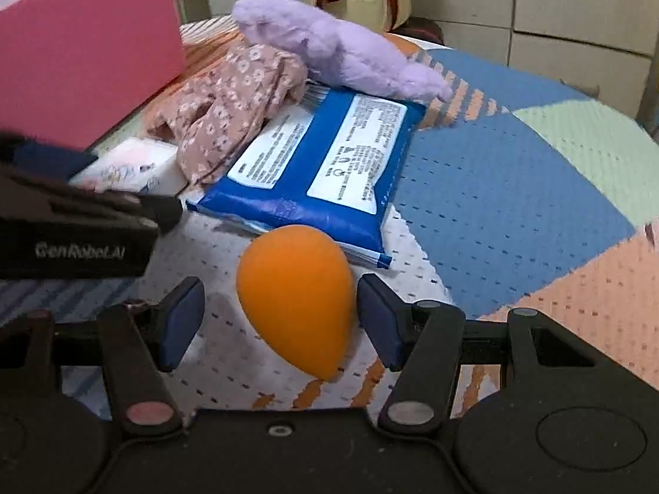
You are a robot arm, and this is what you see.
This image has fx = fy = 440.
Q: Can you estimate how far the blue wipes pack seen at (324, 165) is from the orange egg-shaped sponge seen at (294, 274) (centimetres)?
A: It's about 7.8 cm.
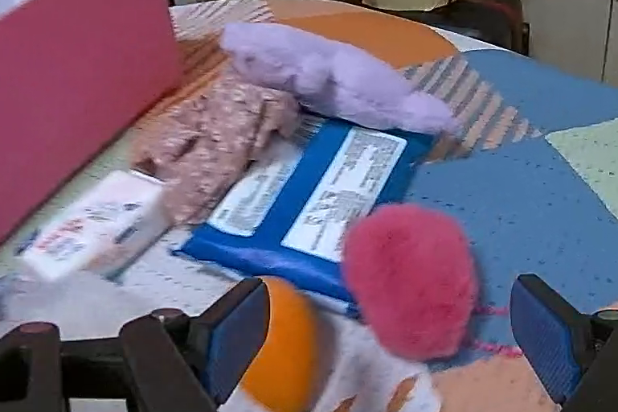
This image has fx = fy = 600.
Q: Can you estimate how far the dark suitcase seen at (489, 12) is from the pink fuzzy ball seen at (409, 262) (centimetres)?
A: It's about 67.3 cm.
